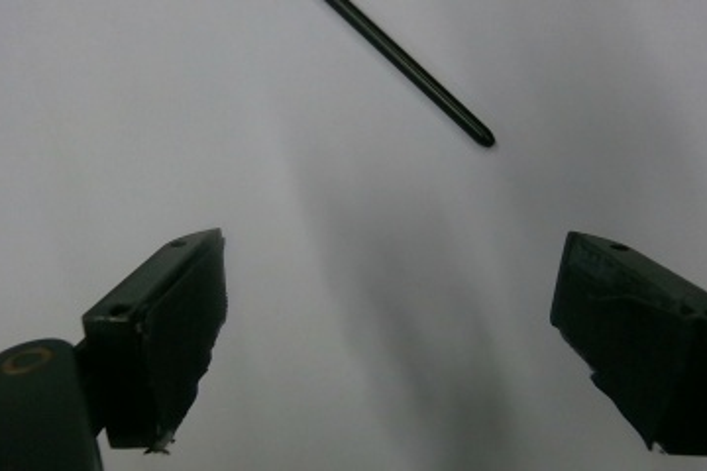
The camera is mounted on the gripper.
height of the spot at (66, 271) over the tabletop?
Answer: 0 inches
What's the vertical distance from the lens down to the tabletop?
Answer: 6 inches
